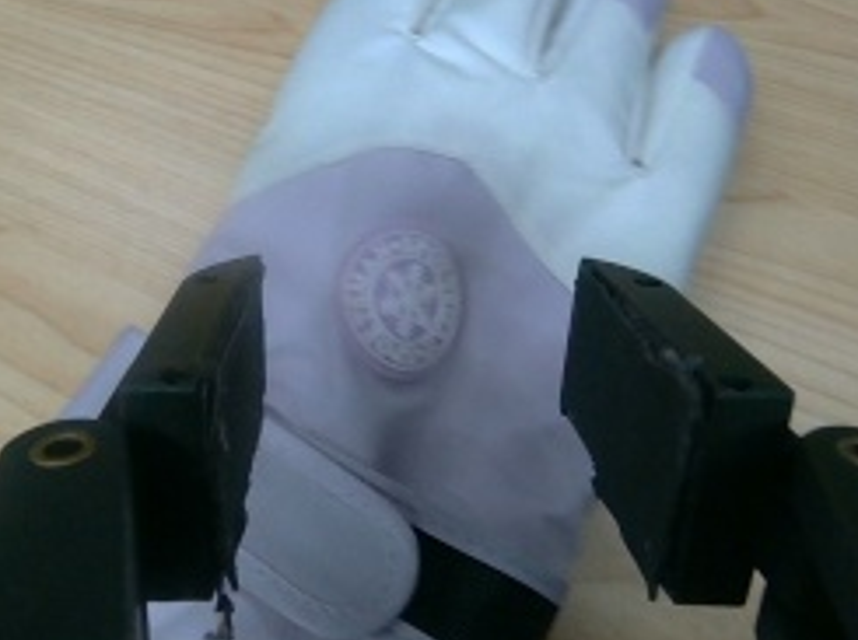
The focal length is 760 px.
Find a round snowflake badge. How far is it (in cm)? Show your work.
Location: (400, 299)
Endpoints: (341, 311), (463, 301)
Size in the image = √((463 - 341)² + (311 - 301)²) = 122 px
Real size ≈ 2.2 cm
Distance from the camera = focal length × real size / size in the image = 760 × 2.2 / 122 = 13.7 cm
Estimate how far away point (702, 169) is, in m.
0.166
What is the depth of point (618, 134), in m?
0.167
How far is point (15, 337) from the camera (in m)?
0.190
